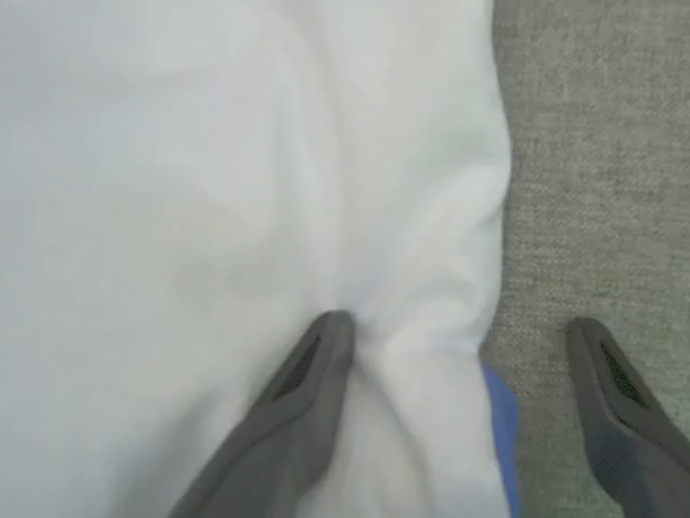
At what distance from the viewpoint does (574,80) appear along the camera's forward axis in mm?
105

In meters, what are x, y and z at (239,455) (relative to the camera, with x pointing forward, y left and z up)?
(0.074, 0.014, -0.026)

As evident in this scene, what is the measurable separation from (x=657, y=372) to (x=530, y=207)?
0.129ft

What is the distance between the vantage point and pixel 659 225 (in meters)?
0.096

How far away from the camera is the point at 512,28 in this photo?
110 millimetres

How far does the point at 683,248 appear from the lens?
0.094 meters

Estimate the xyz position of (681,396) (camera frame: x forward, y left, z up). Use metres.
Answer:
(0.091, -0.062, -0.025)

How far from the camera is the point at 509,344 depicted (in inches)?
4.01

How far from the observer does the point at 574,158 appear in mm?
103

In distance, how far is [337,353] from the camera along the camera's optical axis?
94mm

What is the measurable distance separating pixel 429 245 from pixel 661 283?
45mm

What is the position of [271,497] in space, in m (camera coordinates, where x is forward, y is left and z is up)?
(0.071, 0.009, -0.030)

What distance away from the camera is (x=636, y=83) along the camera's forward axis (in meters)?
0.101

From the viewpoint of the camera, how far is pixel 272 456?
0.244ft
